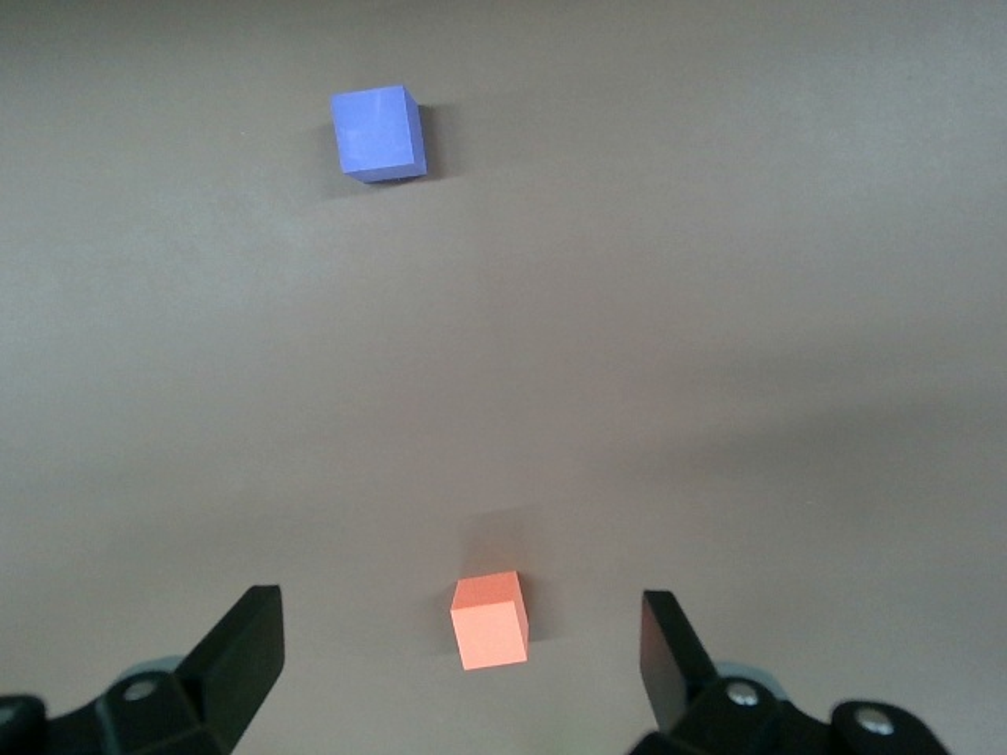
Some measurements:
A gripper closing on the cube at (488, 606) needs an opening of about 6.9 cm.
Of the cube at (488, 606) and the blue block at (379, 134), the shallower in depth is the blue block.
